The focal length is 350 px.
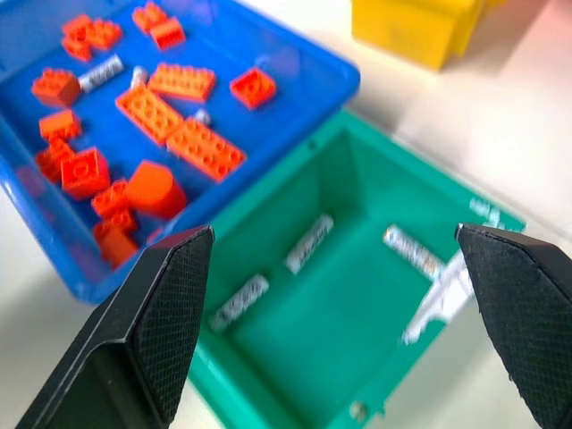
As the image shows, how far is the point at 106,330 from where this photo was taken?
58 mm

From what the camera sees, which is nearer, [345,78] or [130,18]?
[345,78]

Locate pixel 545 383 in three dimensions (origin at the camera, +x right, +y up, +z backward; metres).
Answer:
(0.050, -0.032, -0.067)

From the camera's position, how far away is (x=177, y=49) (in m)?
0.374

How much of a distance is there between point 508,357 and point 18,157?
34.6 centimetres

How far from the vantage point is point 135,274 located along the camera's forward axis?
0.069m

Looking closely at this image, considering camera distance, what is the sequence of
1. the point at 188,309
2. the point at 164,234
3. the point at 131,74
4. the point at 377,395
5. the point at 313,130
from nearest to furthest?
the point at 188,309 → the point at 377,395 → the point at 164,234 → the point at 313,130 → the point at 131,74

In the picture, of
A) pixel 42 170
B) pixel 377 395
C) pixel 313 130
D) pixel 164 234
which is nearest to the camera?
pixel 377 395

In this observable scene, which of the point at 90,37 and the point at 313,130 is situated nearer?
the point at 313,130

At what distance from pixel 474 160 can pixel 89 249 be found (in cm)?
29.8

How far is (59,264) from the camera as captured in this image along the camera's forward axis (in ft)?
0.673

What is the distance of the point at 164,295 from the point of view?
68 millimetres

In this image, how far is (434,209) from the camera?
204 millimetres

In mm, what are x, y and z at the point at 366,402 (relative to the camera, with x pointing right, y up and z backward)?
(35, -78, -146)

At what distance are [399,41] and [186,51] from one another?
0.215m

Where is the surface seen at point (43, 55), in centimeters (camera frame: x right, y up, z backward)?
(-26.8, 17.8, -39.0)

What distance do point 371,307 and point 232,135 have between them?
183mm

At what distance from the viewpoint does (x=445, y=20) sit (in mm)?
289

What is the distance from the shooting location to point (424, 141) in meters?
0.293

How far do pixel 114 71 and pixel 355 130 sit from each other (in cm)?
28.4

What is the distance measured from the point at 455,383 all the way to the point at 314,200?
0.135 meters

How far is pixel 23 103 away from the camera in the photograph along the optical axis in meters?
0.358

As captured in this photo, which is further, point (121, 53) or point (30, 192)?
point (121, 53)
